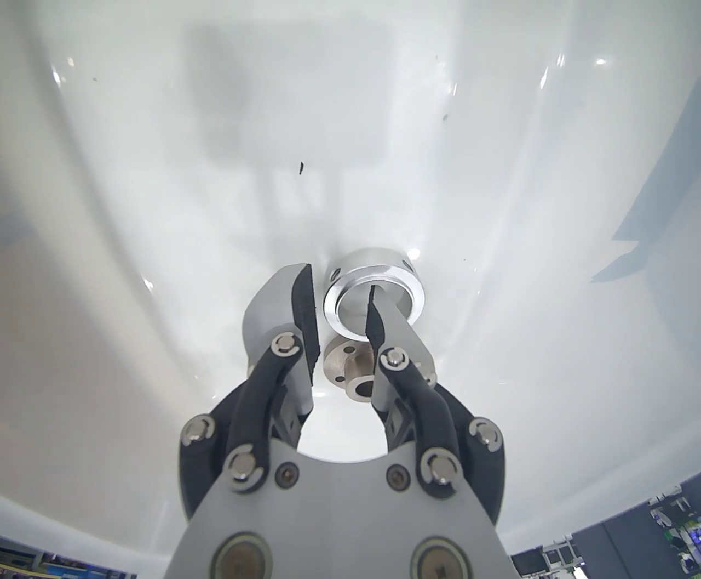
**the spot at pixel (591, 256) further than 200 millimetres from cam**
No

**Taking depth into account, what's the distance between the tray seen at (164, 165) and the spot at pixel (368, 209) (mm)?**
81

**Straight-line distance, the spot at pixel (265, 318) to the spot at pixel (448, 106) (mm)?**
101

**Which is closer to where the photo was taken from, the spot at pixel (515, 423) or the tray seen at (164, 165)?**
tray seen at (164, 165)

**Which is closest to the camera between the spot at pixel (368, 209) and the spot at pixel (425, 290)?**
spot at pixel (368, 209)

**From where this photo was taken, how far away is the spot at pixel (265, 318) (mm)?**
95

**How far is the spot at pixel (448, 106) from where the picture was taken (mm)?**
91

